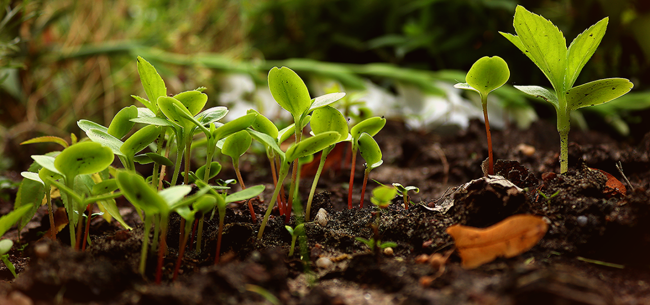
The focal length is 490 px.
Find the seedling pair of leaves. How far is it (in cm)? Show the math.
Position in the image: (563, 69)
Endpoints: (520, 5), (567, 169)
Apparent size = sqrt((567 - 520)**2 + (169 - 5)**2) = 171 px
Actual size ~ 7.4 cm
Distance from the camera = focal length * actual size / apparent size = 490 * 7.4 / 171 = 21.2 cm
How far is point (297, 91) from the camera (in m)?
0.217
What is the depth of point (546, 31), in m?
0.208
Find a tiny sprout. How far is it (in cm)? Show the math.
Position in the image: (483, 86)
Endpoints: (486, 57), (488, 174)
Apparent size = sqrt((488 - 486)**2 + (174 - 57)**2) = 117 px
Actual size ~ 5.1 cm
Distance from the camera = focal length * actual size / apparent size = 490 * 5.1 / 117 = 21.4 cm
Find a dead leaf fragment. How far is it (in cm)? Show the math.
Position in the image: (497, 239)
Endpoints: (458, 249), (546, 226)
Apparent size = sqrt((546 - 458)**2 + (249 - 226)**2) = 91 px
Actual size ~ 3.4 cm
Distance from the camera = focal length * actual size / apparent size = 490 * 3.4 / 91 = 18.3 cm
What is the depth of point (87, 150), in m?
0.182
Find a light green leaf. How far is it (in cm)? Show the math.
Position in the image: (542, 45)
Endpoints: (520, 5), (567, 88)
Apparent size = sqrt((567 - 520)**2 + (88 - 5)**2) = 95 px
Actual size ~ 4.1 cm
Distance from the camera = focal length * actual size / apparent size = 490 * 4.1 / 95 = 21.1 cm
